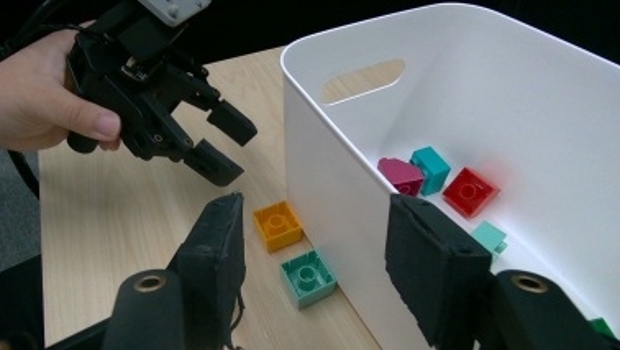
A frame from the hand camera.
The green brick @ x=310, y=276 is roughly 3 cm across.
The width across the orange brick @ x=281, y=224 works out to 3 cm.
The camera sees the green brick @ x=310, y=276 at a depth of 27 cm.
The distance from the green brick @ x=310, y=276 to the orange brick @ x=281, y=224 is 5 cm.
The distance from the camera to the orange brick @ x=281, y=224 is 29 cm.
